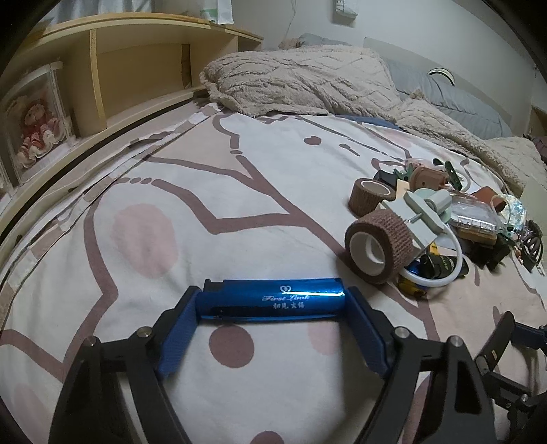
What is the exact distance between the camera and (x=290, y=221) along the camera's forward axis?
15.3 cm

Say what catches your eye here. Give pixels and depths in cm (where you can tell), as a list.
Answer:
- shiny blue tube (272, 301): 10.2 cm
- fluffy beige blanket (301, 79): 38.5 cm
- box (34, 126)
- patterned bedsheet (205, 191): 16.2 cm
- wooden shelf (137, 65)

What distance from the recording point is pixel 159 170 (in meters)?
0.179

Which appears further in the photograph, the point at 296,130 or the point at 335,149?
the point at 296,130

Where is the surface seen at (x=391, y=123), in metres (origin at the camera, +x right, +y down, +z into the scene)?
(0.304, -0.284, 0.416)

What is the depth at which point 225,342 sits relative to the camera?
90 mm

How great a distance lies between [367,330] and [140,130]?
491mm

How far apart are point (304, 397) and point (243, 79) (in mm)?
489

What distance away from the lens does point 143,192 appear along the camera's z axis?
0.500ft

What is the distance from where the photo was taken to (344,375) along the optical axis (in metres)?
0.083

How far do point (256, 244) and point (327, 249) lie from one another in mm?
48

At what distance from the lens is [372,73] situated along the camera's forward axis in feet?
1.598

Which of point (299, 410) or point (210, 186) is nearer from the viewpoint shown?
point (299, 410)

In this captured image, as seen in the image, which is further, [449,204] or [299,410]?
[449,204]

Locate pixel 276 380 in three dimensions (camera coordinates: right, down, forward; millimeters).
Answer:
(2, 67, 80)

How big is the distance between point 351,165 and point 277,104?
9.45 inches

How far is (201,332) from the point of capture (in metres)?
0.091

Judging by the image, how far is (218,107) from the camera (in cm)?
32.2
